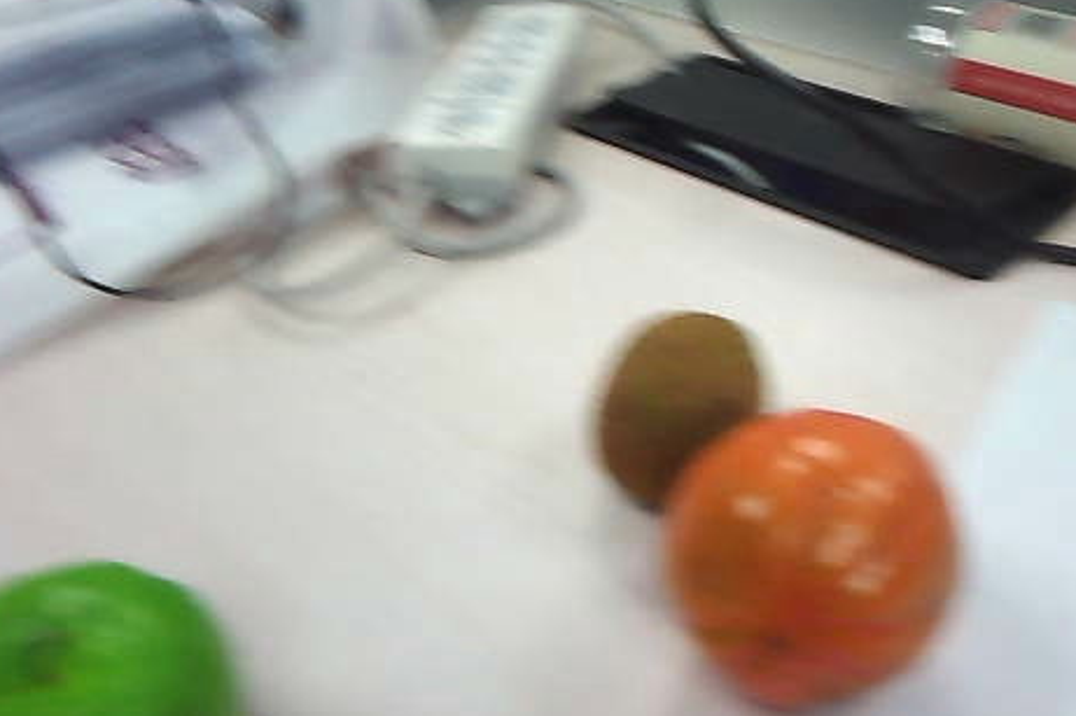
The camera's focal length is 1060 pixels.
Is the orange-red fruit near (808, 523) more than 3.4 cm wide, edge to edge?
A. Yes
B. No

A

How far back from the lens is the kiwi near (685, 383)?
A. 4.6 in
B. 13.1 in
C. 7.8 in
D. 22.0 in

B

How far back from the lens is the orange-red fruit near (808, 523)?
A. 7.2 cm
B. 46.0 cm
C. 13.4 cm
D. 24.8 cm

D

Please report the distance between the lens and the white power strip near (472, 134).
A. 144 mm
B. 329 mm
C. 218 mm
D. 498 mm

D

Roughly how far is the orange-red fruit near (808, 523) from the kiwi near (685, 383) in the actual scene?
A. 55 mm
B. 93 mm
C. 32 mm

B

